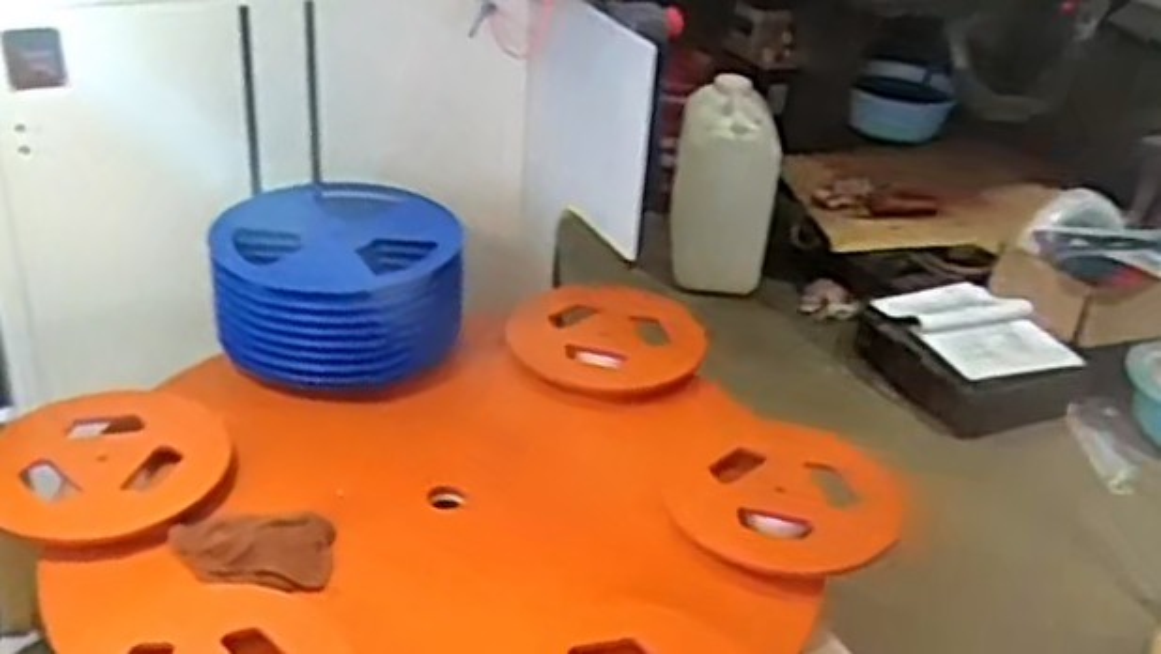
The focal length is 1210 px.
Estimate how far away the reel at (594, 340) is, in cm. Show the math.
Opposite edges: (505, 340), (707, 340)
Real size ≈ 27.1 cm
Size in pixels = 707 - 505 = 202 px
Distance = focal length * real size / size in pixels = 1210 * 27.1 / 202 = 162.3 cm
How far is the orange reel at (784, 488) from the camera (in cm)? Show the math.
Opposite edges: (668, 477), (900, 529)
Real size ≈ 27.4 cm
Size in pixels = sqrt((900 - 668)^2 + (529 - 477)^2) = 238 px
Distance = focal length * real size / size in pixels = 1210 * 27.4 / 238 = 139.3 cm
